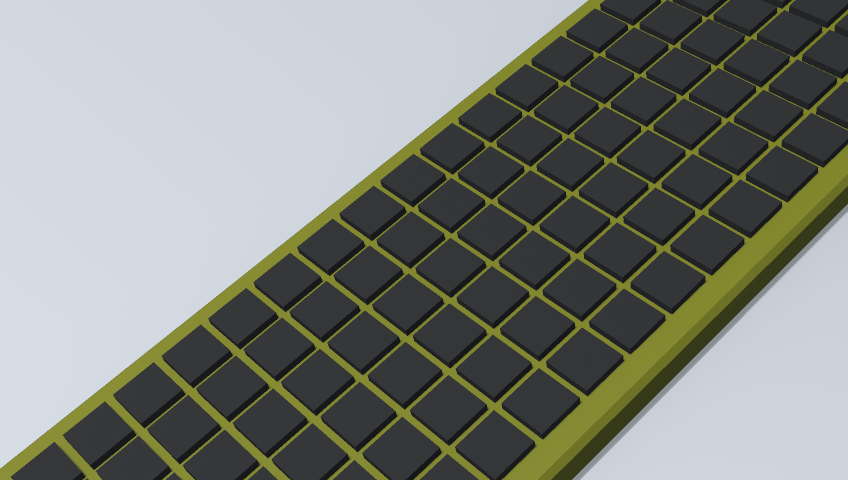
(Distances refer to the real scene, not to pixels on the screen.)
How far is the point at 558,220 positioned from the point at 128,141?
18.5 centimetres

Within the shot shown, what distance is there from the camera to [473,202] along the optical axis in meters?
0.409

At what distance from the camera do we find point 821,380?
0.362 metres

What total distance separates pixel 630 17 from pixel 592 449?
0.585 ft

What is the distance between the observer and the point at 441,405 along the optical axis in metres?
0.359

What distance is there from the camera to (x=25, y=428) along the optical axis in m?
0.400

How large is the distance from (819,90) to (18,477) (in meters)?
0.286

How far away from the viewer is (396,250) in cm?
40.1

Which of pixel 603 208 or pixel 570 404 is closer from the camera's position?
pixel 570 404

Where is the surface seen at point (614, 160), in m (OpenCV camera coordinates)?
(0.064, -0.027, 0.414)

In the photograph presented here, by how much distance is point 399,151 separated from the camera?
17.11 inches

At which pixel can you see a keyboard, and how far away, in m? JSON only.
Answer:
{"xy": [505, 265], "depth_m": 0.389}

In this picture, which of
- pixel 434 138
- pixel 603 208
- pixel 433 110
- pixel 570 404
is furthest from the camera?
pixel 433 110

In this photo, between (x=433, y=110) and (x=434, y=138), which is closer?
(x=434, y=138)

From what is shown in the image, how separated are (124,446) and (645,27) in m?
0.236

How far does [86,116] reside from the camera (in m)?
0.499

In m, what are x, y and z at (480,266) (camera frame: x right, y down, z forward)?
(0.018, 0.008, 0.391)

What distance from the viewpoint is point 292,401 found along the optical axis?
1.221ft
